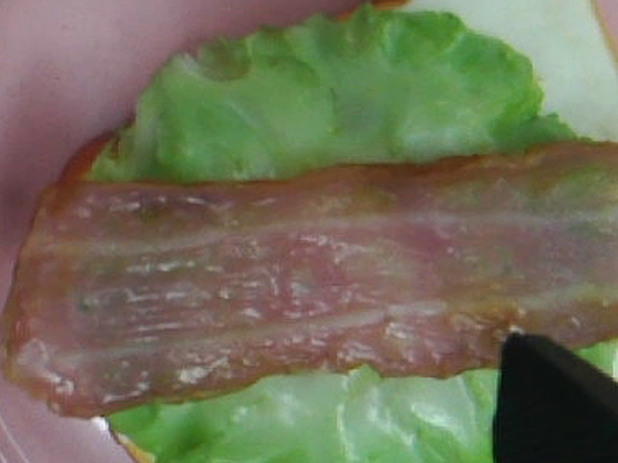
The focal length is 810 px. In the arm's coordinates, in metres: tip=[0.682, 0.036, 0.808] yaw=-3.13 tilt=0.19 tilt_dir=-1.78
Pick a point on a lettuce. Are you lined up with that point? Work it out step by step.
Lettuce: at (339, 457)
Where the gripper would land: (203, 324)
Offset right in the picture ~ 0.031 m
Offset up in the picture ~ -0.034 m
Picture right, in the arm's axes = (cos(yaw), sin(yaw)) = (cos(-3.13), sin(-3.13)) = (-1.000, -0.012)
Picture up, in the arm's axes = (-sin(yaw), cos(yaw)) = (0.012, -1.000)
Move = offset right * picture right + offset up * picture up = 0.031 * (-1.000, -0.012) + (-0.034) * (0.012, -1.000) = (-0.031, 0.034) m
Target = tip + move = (0.682, 0.036) + (-0.031, 0.034) = (0.651, 0.070) m
Length of the move = sqrt((-0.031)**2 + 0.034**2) = 0.046 m
Lined up (within 0.02 m)? 0.046 >= 0.02, so no
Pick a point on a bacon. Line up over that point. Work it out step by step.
Bacon: at (156, 293)
Where the gripper would land: (203, 324)
Offset right in the picture ~ -0.009 m
Offset up in the picture ~ 0.006 m
Picture right, in the arm's axes = (cos(yaw), sin(yaw)) = (cos(-3.13), sin(-3.13)) = (-1.000, -0.012)
Picture up, in the arm's axes = (-sin(yaw), cos(yaw)) = (0.012, -1.000)
Move = offset right * picture right + offset up * picture up = -0.009 * (-1.000, -0.012) + 0.006 * (0.012, -1.000) = (0.009, -0.006) m
Target = tip + move = (0.682, 0.036) + (0.009, -0.006) = (0.691, 0.030) m
Length of the move = sqrt(0.009**2 + (-0.006)**2) = 0.011 m
Lined up before the move (within 0.02 m)? 0.011 < 0.02, so yes
